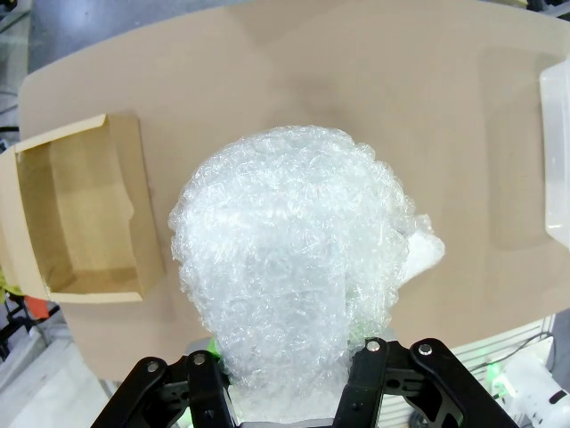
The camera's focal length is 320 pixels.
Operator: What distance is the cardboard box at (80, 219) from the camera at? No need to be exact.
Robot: 18in
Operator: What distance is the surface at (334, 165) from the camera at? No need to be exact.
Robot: 4in
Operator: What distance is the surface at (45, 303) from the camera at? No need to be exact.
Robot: 51in
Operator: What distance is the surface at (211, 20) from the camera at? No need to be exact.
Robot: 15in
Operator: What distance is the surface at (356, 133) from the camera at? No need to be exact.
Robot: 17in
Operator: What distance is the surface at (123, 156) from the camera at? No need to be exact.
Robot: 14in
